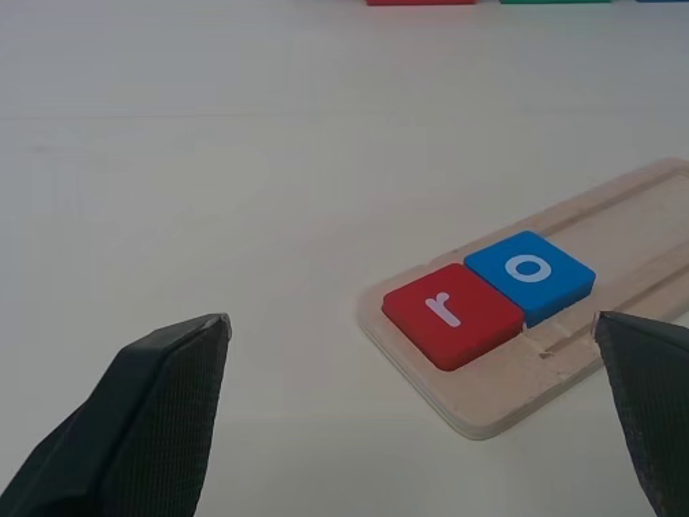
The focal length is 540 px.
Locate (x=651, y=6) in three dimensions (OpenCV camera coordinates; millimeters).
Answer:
(291, -240, 495)

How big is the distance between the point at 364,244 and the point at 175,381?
5.92 inches

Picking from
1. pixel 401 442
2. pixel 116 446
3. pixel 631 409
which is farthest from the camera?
pixel 401 442

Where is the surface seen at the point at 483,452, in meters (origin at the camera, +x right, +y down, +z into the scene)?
(0.039, 0.054, 0.145)

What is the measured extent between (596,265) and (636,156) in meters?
0.108

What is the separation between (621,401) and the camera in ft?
0.299

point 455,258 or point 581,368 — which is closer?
point 581,368

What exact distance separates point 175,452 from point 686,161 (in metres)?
0.277

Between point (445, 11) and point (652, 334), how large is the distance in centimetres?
47.9

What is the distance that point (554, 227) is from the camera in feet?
0.714

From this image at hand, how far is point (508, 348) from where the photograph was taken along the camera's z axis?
163mm

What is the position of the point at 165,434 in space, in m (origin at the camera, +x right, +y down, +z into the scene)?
(-0.024, 0.024, 0.072)

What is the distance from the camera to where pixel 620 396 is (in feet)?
0.299

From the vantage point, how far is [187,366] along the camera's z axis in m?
0.081

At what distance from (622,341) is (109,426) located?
0.082m

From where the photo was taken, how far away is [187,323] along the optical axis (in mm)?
94

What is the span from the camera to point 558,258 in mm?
185

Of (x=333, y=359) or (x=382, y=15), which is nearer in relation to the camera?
(x=333, y=359)

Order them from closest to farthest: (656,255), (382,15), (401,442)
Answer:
(401,442), (656,255), (382,15)

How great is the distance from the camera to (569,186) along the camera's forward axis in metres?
0.253

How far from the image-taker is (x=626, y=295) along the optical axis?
18.4 centimetres

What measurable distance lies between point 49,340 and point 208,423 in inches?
4.67

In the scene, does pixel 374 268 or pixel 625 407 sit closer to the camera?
pixel 625 407
